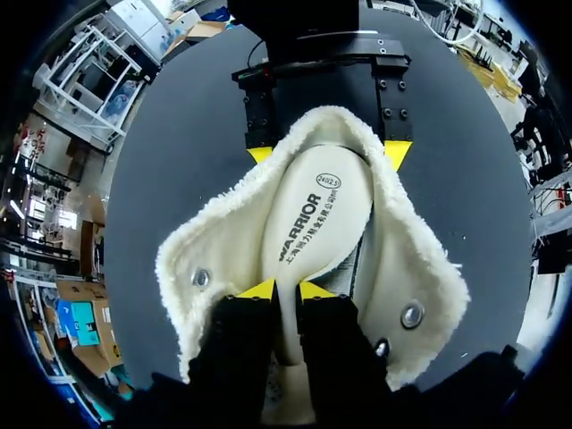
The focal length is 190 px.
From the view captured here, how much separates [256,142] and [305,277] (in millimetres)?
98

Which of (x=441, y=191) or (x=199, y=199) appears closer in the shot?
(x=441, y=191)

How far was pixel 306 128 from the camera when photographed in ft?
0.391

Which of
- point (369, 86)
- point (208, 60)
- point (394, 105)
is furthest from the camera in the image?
point (208, 60)

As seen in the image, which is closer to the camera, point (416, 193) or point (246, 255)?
point (246, 255)

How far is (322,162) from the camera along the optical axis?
11.8cm

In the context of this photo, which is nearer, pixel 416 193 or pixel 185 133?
pixel 416 193

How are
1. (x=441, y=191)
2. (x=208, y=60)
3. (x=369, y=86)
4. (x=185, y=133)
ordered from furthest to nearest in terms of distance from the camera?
1. (x=208, y=60)
2. (x=185, y=133)
3. (x=369, y=86)
4. (x=441, y=191)

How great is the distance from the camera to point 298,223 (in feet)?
0.350

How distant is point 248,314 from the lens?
69 mm

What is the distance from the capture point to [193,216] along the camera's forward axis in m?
0.173

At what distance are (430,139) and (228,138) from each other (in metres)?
0.206

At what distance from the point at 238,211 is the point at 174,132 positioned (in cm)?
20.9

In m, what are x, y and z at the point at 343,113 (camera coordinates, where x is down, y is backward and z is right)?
(-0.064, -0.111, 0.037)

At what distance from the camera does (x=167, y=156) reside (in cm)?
20.7

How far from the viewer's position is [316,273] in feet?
0.322

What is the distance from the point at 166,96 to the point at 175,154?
18.2cm

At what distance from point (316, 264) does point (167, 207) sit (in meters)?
0.181

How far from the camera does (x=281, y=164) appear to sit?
0.115 meters

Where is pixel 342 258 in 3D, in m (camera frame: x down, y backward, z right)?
(0.026, -0.097, 0.030)

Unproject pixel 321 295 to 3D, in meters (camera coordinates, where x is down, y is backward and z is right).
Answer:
(0.041, -0.082, 0.016)

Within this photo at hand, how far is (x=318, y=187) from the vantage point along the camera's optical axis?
0.112 meters

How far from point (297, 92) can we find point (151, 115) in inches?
11.25
